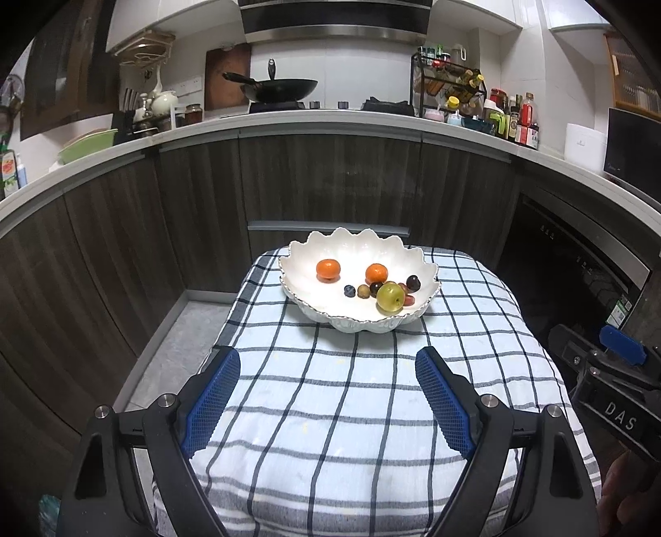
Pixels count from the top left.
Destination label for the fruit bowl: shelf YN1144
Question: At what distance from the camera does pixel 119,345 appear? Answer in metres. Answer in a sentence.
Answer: From the viewpoint of this photo, pixel 119,345 is 0.631 m away.

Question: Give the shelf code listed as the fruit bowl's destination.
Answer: YN1144

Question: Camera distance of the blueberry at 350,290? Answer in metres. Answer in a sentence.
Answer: The blueberry at 350,290 has a depth from the camera of 0.449 m.

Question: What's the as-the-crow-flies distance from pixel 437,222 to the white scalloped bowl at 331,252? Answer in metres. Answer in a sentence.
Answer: From pixel 437,222 to the white scalloped bowl at 331,252 it is 0.501 m.

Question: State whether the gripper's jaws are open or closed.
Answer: open

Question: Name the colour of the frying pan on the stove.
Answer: black

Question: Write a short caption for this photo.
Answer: A scalloped white bowl of assorted fruit sits on a checked cloth in a kitchen, between two gripper jaws.

